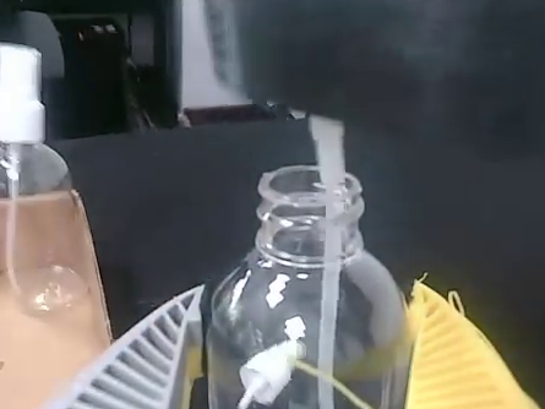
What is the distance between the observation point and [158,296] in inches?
18.24

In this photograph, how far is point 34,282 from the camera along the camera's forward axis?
439 mm

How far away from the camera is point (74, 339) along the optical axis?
41.2cm

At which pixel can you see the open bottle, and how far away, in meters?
[303,331], 0.120 meters

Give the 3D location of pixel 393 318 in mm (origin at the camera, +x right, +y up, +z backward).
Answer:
(28, -26, -125)

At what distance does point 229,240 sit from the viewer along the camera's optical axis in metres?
0.538

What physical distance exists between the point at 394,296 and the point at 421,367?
0.083ft

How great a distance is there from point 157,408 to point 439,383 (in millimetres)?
51

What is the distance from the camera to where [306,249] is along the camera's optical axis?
0.408 ft

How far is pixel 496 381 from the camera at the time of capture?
0.096 m

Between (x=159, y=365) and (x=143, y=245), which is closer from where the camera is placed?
(x=159, y=365)

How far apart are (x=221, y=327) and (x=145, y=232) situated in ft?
1.464

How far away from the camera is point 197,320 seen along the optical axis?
0.127 m

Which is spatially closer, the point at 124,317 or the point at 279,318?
the point at 279,318

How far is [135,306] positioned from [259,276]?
345 millimetres

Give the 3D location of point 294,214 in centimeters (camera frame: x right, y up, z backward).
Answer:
(0.5, -0.2, -12.4)

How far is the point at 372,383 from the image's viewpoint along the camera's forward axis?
4.81 inches
